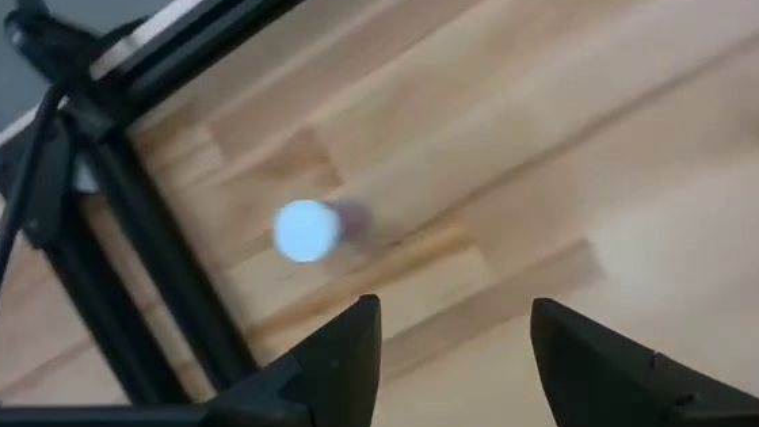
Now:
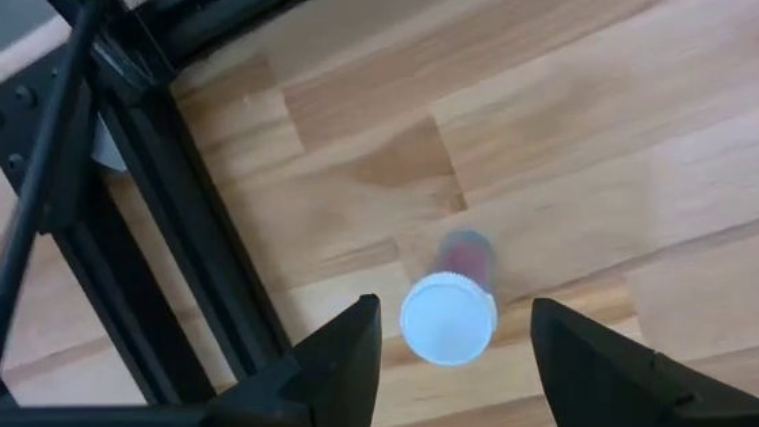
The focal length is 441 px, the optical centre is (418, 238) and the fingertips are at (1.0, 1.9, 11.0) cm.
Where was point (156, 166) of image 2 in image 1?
[121, 188]
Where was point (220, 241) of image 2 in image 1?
[169, 238]
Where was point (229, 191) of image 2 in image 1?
[174, 201]
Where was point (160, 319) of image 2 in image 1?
[129, 312]
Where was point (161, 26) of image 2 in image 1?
[119, 87]
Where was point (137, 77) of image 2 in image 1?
[101, 120]
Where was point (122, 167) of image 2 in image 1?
[96, 190]
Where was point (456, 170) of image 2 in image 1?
[331, 157]
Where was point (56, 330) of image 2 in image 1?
[41, 343]
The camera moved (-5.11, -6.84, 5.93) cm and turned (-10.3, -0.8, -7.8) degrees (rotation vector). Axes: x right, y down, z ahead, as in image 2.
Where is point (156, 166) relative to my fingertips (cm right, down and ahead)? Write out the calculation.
In image 1: (121, 188)
Lens distortion: small
With the camera's turn undone = (121, 188) rotated by (10.3, 0.8, 7.8) degrees = (132, 64)
Parallax in y = 64 − 166 = -102 px
Pixels from centre = 64 − 238 = -174 px
Depth = (focal length × move down − pixels from centre × move ahead) ÷ parallax = (441 × (-6.84) − (-174) × 5.93) ÷ (-102) = (-3016.44 − (-1031.82)) ÷ (-102) = -1984.62 ÷ (-102) = 19.5 cm
Right of the camera = (x − centre x) × depth ÷ focal length = (156 − 418) × 19.5 ÷ 441 = -11.6 cm
Down from the camera = (y − centre y) × depth ÷ focal length = (166 − 238) × 19.5 ÷ 441 = -3.2 cm
From the fingertips = (right, down, depth) − fingertips = (-11.6, -3.2, 19.5) − (1.0, 1.9, 11.0) = (-12.6, -5.1, 8.5) cm
If I closed now, would that point be between the fingertips? no
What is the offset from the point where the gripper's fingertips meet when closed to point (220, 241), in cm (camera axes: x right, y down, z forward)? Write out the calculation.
In image 1: (169, 238)
Lens distortion: small
With the camera's turn undone = (169, 238) rotated by (10.3, 0.8, 7.8) degrees = (179, 124)
Parallax in y = 124 − 241 = -117 px
Pixels from centre = 124 − 238 = -114 px
Depth = (focal length × move down − pixels from centre × move ahead) ÷ parallax = (441 × (-6.84) − (-114) × 5.93) ÷ (-117) = (-3016.44 − (-676.02)) ÷ (-117) = -2340.42 ÷ (-117) = 20.0 cm
Right of the camera = (x − centre x) × depth ÷ focal length = (220 − 418) × 20.0 ÷ 441 = -9.0 cm
Down from the camera = (y − centre y) × depth ÷ focal length = (241 − 238) × 20.0 ÷ 441 = 0.1 cm
From the fingertips = (right, down, depth) − fingertips = (-9.0, 0.1, 20.0) − (1.0, 1.9, 11.0) = (-10.0, -1.8, 9.0) cm
If I closed now, would that point be between the fingertips? no
